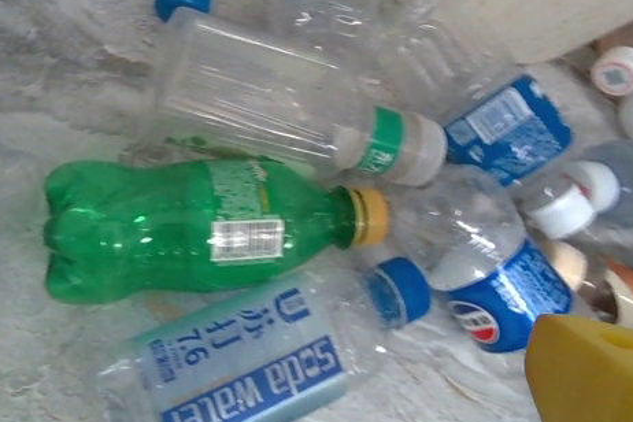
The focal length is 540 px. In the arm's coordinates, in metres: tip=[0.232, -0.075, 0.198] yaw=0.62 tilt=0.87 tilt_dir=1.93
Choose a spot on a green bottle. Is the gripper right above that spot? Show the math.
Green bottle: pixel (191, 226)
Where the gripper would land: (159, 354)
Offset right in the picture ≈ 0.010 m
Offset up in the picture ≈ 0.050 m
Picture right, in the arm's axes = (cos(yaw), sin(yaw)) = (cos(0.62), sin(0.62)) = (0.814, 0.581)
Picture up, in the arm's axes = (-sin(yaw), cos(yaw)) = (-0.581, 0.814)
Move = offset right × picture right + offset up × picture up = 0.010 × (0.814, 0.581) + 0.050 × (-0.581, 0.814) = (-0.021, 0.047) m
Target = tip + move = (0.232, -0.075) + (-0.021, 0.047) = (0.211, -0.028) m
Distance to move = √((-0.021)² + 0.047²) = 0.051 m
Lined up (within 0.02 m)? 0.051 ≥ 0.02, so no
